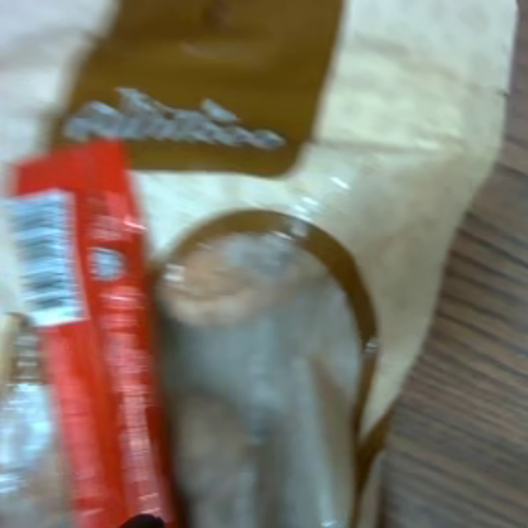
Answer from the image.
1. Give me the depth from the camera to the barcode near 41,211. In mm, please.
144 millimeters
